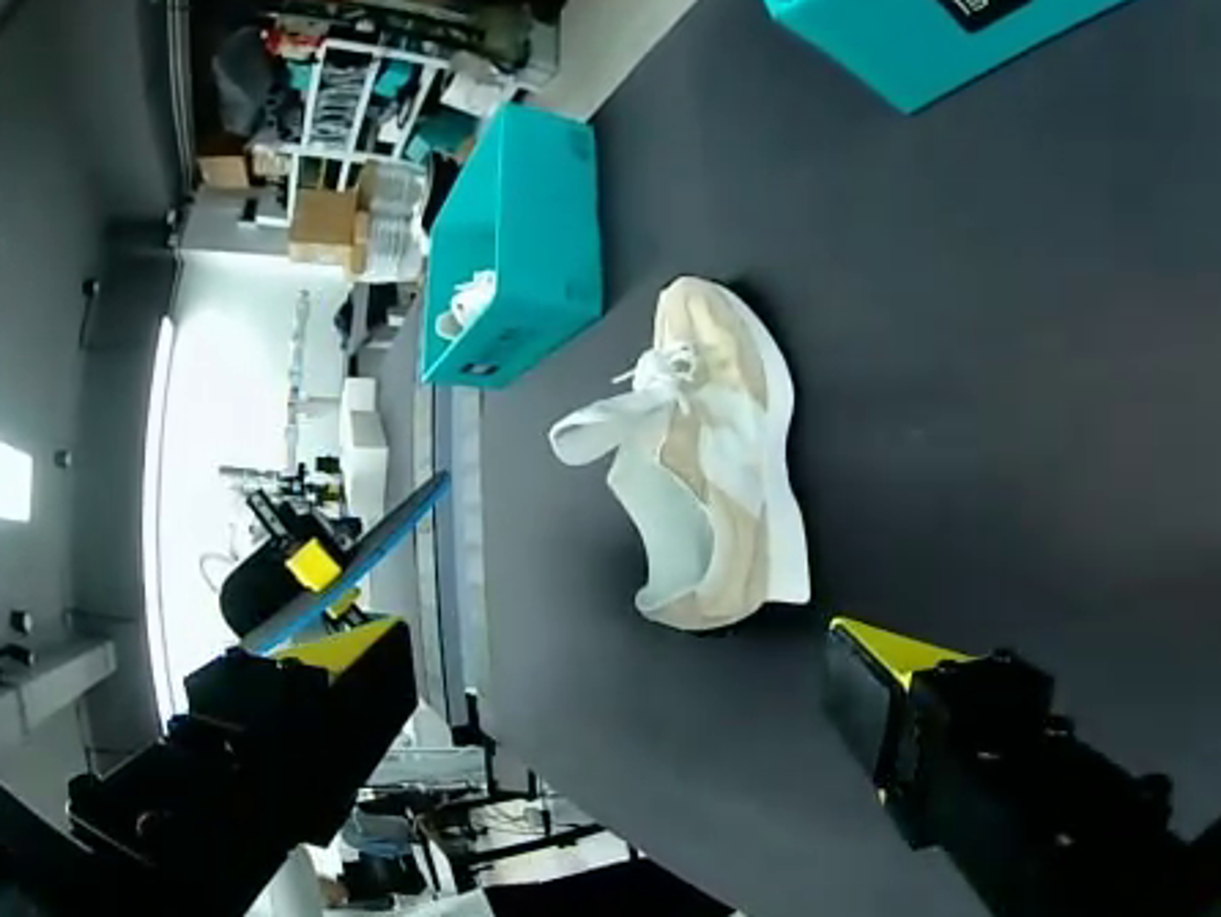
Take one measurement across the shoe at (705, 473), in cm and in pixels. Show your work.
True size: about 20.6 cm
Endpoints: (642, 355), (774, 601)
Size in pixels = sqrt((774 - 642)^2 + (601 - 355)^2) = 279 px
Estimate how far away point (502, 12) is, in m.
2.800
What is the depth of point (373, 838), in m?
2.112
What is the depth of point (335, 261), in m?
2.724
